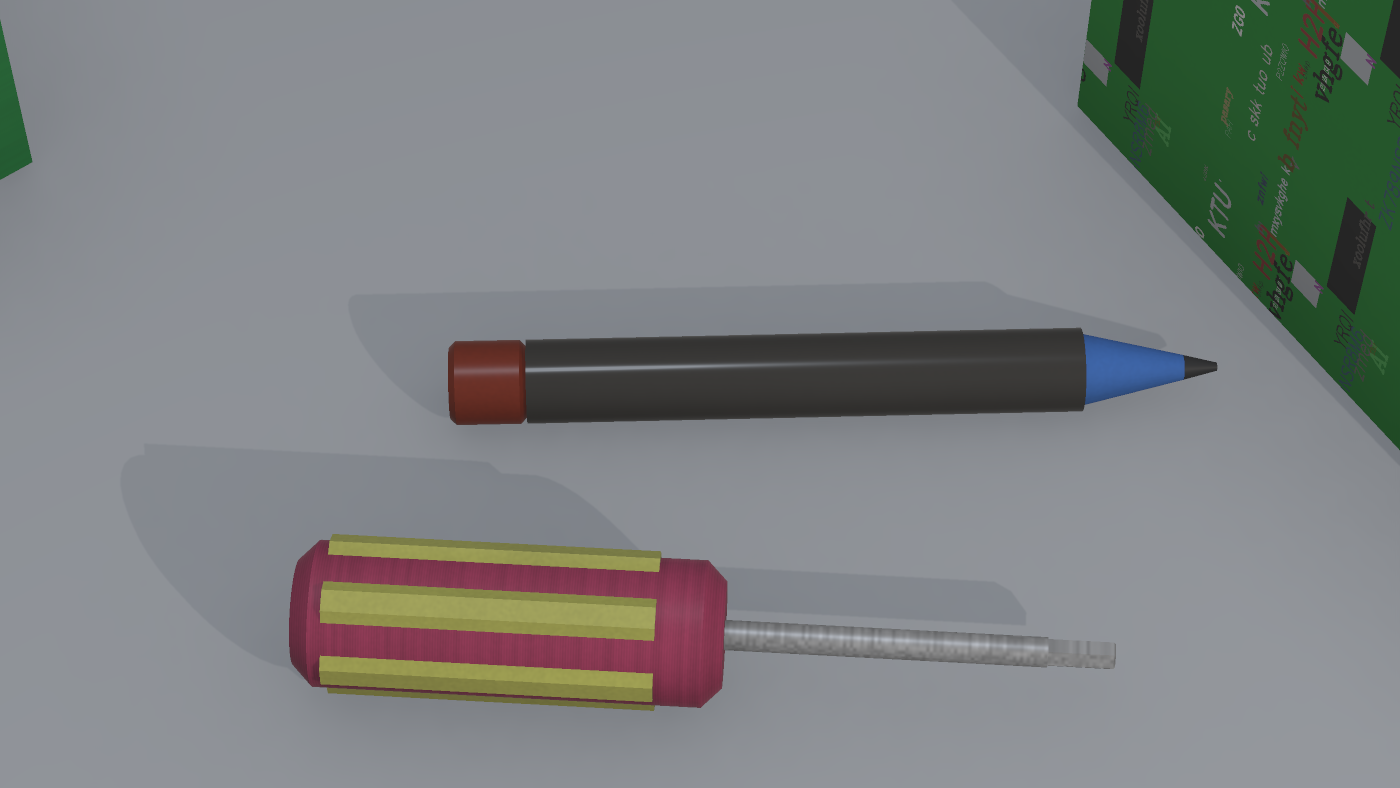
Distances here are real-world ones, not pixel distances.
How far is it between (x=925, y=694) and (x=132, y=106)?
173 millimetres

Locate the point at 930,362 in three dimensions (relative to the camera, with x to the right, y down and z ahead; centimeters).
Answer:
(3.6, -0.5, 58.4)

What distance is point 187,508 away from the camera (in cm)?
58.3

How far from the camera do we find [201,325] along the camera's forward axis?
0.604 m

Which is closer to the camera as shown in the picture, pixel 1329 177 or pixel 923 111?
pixel 1329 177

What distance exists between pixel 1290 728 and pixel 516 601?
0.118m

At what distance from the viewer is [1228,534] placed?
58.1 centimetres

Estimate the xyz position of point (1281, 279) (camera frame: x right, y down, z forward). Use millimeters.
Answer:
(93, -18, 597)

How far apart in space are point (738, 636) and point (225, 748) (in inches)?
3.10

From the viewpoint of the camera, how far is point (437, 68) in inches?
25.00

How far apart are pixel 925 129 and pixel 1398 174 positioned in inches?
4.00

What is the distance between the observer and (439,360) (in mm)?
600

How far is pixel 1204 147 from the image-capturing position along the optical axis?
598 mm

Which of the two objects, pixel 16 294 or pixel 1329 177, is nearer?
pixel 1329 177

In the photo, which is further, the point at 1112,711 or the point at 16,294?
the point at 16,294

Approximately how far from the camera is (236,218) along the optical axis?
2.022 ft

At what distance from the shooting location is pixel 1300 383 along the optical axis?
0.598 metres

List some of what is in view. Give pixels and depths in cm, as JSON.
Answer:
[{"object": "screwdriver", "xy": [568, 626], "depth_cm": 54.5}]
